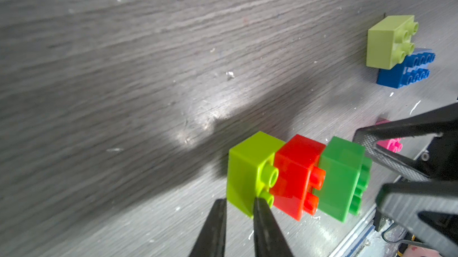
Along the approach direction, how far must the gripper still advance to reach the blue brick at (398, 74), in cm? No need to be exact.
10

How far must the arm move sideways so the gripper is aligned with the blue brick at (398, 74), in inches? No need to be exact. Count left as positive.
-6

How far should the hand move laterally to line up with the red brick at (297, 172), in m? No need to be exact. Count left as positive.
-0.03

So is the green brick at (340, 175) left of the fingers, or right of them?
right

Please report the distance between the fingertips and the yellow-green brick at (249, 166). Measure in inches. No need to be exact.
1

